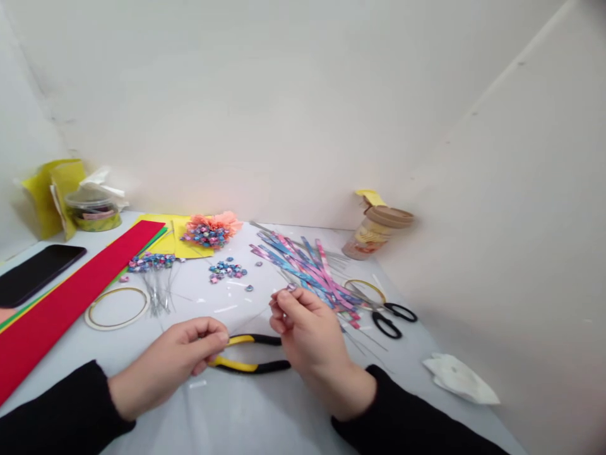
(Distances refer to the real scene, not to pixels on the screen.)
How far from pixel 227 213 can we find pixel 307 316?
1.250ft

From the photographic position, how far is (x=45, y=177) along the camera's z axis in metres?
0.239

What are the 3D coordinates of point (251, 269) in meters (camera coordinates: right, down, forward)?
(-0.111, 0.121, 0.418)

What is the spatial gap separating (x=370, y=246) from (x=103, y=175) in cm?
68.4

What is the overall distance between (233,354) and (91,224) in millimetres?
465

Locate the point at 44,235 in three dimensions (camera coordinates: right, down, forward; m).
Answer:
(-0.539, 0.022, 0.284)

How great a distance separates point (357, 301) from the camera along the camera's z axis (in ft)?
1.385

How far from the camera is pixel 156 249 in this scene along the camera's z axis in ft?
1.188

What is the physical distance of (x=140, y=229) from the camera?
0.388m

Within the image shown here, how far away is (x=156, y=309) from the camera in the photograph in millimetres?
268

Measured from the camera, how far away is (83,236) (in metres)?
0.403

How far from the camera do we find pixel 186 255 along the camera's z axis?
382mm

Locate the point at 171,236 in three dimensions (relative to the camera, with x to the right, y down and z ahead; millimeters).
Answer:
(-312, 31, 415)

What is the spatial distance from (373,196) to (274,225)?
275mm

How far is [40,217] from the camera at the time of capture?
25.2 centimetres

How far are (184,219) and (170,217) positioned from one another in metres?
0.041

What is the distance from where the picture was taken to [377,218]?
0.493m
